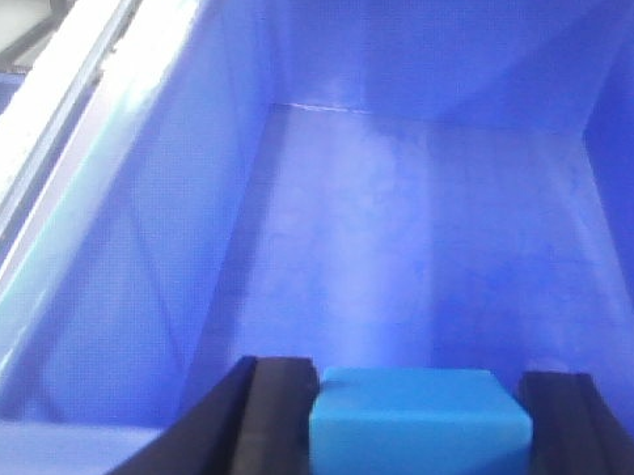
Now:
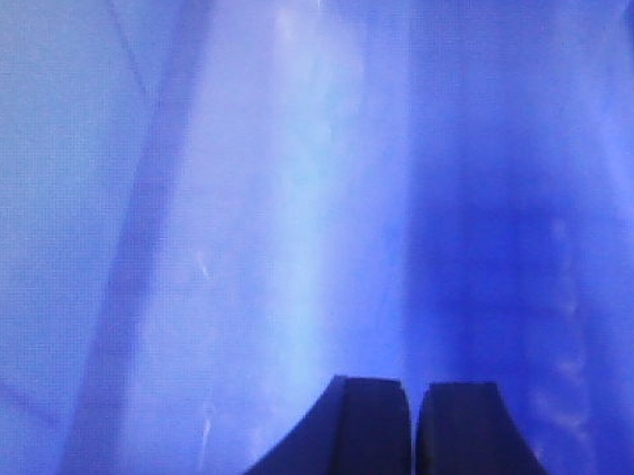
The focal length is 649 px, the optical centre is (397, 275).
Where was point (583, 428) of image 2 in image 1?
hidden
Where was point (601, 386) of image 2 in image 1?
[579, 365]
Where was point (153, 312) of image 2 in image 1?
[249, 307]
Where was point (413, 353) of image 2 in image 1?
[438, 340]
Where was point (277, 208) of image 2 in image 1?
[335, 247]
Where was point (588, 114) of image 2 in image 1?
[559, 196]
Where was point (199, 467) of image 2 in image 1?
hidden
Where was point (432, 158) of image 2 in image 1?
[447, 220]
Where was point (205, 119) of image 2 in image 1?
[283, 191]
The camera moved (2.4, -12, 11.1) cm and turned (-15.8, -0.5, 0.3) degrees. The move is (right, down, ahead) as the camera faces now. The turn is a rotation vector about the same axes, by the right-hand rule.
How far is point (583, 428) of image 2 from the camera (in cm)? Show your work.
Match in image 1: hidden, so can't triangulate
Depth ~ 32.4 cm
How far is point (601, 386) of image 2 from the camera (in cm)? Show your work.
Match in image 1: (579, 365)
Lens distortion: small
Without the rotation = (579, 365) rotated by (15.8, 0.5, -0.3) degrees = (585, 184)
Parallax in y = 184 - 386 = -202 px
Pixels from centre = 184 - 275 = -91 px
Depth = (focal length * move down - pixels from centre * move ahead) / parallax = (649 * (-12) - (-91) * 11.1) / (-202) = (-7788 - (-1010.1)) / (-202) = -6777.9 / (-202) = 33.6 cm
